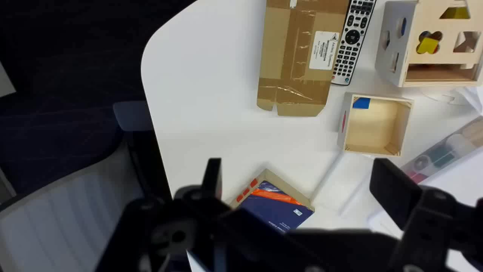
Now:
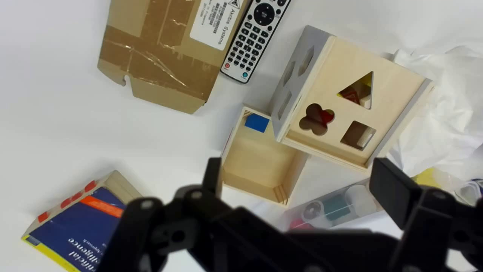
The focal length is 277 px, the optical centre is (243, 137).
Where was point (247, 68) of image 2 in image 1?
[347, 75]
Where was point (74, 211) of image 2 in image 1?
[248, 202]
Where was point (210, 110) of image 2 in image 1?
[324, 110]
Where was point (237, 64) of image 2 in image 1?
[340, 74]
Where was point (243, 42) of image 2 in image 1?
[342, 59]
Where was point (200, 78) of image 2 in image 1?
[319, 91]
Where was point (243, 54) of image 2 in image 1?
[343, 67]
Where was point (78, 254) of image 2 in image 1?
hidden
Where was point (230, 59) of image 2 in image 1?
[334, 73]
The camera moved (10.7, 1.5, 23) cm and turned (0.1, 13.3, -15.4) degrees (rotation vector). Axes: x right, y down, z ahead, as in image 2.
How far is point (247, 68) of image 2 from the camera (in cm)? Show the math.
Match in image 1: (347, 75)
Lens distortion: small
Without the rotation = (347, 75) rotated by (-0.1, -13.3, 15.4) degrees = (291, 99)
Parallax in x = 291 - 247 = 44 px
Pixels from centre = 291 - 243 = 48 px
Depth = (focal length × move right - pixels from centre × move ahead) / parallax = (277 × 10.7 - 48 × 23) / 44 = (2963.9 - 1104) / 44 = 1859.9 / 44 = 42.3 cm
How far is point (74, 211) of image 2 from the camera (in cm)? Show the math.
Match in image 1: (248, 202)
Lens distortion: small
Without the rotation = (248, 202) rotated by (-0.1, -13.3, 15.4) degrees = (165, 195)
Parallax in x = 165 - 74 = 91 px
Pixels from centre = 165 - 243 = -78 px
Depth = (focal length × move right - pixels from centre × move ahead) / parallax = (277 × 10.7 - (-78) × 23) / 91 = (2963.9 - (-1794)) / 91 = 4757.9 / 91 = 52.3 cm
